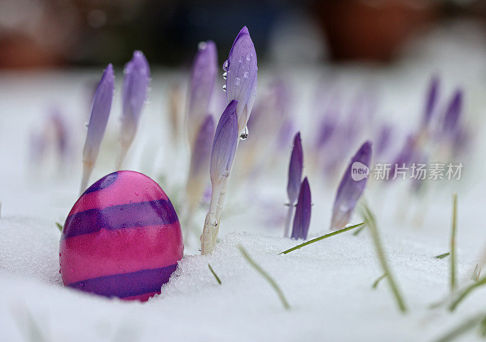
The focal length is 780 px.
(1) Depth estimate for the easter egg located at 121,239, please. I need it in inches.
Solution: Approx. 11.0 inches.
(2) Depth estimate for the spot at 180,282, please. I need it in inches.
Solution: Approx. 11.1 inches.
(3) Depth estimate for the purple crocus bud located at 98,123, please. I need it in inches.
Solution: Approx. 12.7 inches.
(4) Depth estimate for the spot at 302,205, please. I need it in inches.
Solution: Approx. 12.1 inches.
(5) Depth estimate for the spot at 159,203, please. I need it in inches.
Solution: Approx. 11.5 inches.
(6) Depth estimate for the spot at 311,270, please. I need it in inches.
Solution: Approx. 10.5 inches.
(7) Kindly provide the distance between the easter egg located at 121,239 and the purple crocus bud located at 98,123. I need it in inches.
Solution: Approx. 2.5 inches.
